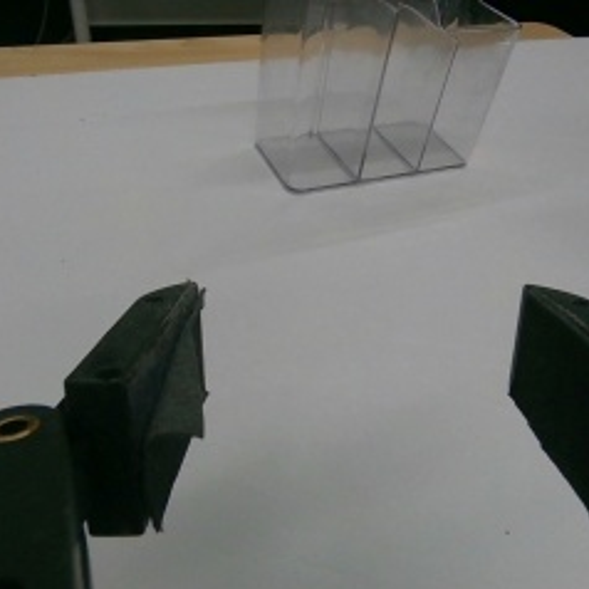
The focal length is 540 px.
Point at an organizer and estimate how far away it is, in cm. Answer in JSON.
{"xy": [382, 70], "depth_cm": 26.4}
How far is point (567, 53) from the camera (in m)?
0.527
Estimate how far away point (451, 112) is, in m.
0.303
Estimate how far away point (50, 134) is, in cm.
30.7
